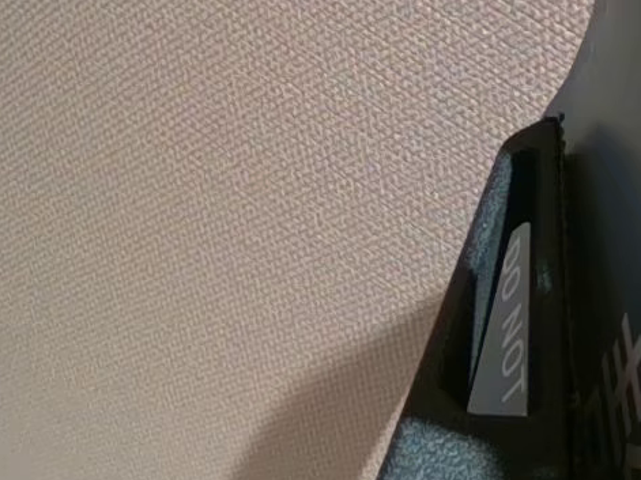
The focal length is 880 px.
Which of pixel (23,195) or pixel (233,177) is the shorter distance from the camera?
Pixel (233,177).

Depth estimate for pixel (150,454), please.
23.8 cm.

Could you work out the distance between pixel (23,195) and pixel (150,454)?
7.1 cm.

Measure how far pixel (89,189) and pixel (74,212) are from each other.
0.9 cm.

